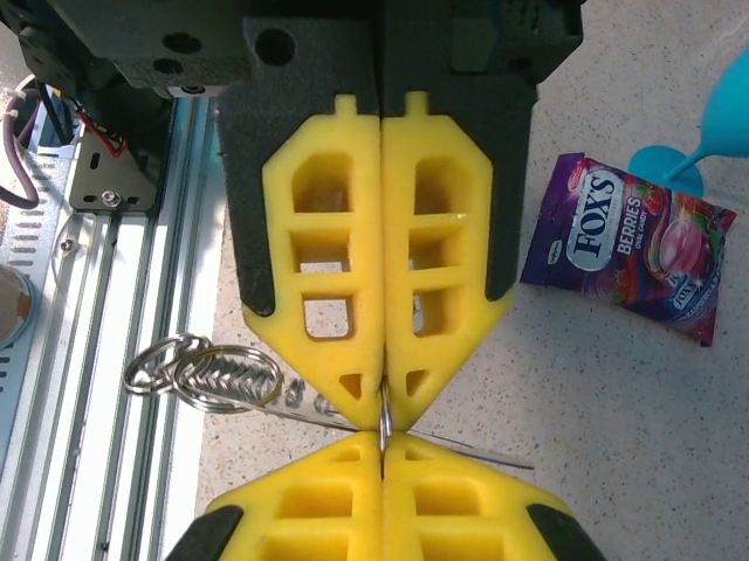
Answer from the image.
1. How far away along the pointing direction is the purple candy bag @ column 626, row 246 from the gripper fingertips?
28.4 centimetres
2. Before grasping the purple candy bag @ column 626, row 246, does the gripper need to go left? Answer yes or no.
No
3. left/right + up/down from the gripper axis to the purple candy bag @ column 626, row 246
20.4 centimetres right; 6.5 centimetres down
